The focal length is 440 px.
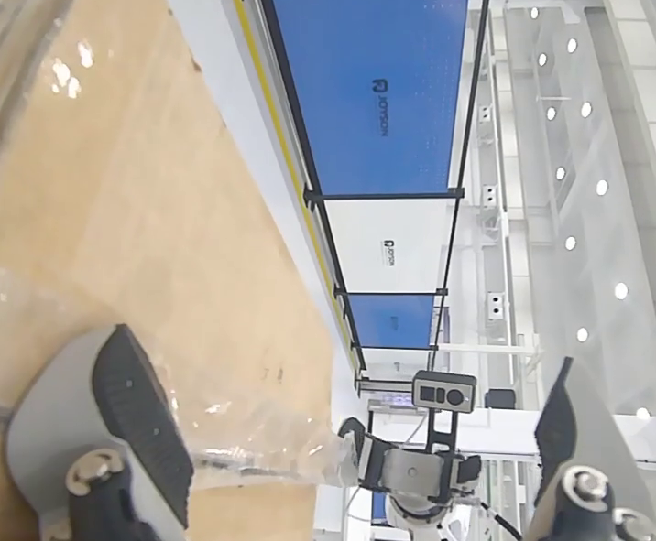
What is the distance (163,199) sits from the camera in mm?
119

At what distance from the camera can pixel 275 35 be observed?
2.483 m

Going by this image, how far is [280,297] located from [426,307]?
459.2 cm

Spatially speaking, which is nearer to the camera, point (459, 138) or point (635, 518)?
point (635, 518)

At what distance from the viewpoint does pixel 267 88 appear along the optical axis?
2.610m

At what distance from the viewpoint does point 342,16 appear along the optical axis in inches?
92.80

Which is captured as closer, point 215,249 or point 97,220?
point 97,220

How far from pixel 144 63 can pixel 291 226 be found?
3.059 metres

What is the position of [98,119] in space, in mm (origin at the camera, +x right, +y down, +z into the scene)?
(-48, -31, 97)

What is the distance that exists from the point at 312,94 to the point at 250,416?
278.9cm

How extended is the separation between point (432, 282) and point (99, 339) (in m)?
4.328

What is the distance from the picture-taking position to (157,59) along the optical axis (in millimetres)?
116

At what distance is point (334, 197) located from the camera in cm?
344.7

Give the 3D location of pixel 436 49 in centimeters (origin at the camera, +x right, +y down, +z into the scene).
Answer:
(56.3, -113.9, 242.4)

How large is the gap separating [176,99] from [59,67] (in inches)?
1.52

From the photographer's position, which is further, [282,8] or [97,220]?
[282,8]

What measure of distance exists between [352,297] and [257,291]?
4551mm

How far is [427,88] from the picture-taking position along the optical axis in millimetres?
2613

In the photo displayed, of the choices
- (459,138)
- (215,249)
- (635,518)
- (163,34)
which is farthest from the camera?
(459,138)

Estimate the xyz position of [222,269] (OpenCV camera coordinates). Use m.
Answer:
(-0.036, 0.000, 0.155)

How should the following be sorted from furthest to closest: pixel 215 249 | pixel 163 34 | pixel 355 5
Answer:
1. pixel 355 5
2. pixel 215 249
3. pixel 163 34

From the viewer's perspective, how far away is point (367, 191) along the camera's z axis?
132.48 inches

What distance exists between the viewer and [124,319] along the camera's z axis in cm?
10.2
